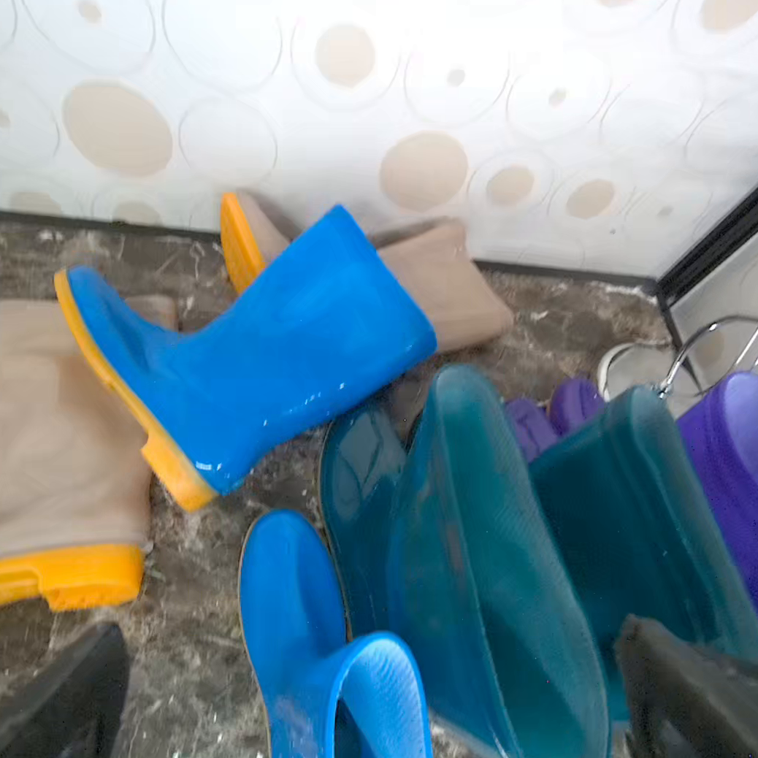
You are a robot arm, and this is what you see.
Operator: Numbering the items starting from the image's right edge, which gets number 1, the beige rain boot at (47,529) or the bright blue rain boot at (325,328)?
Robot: The bright blue rain boot.
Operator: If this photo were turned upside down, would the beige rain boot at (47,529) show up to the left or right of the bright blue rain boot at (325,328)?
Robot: Right.
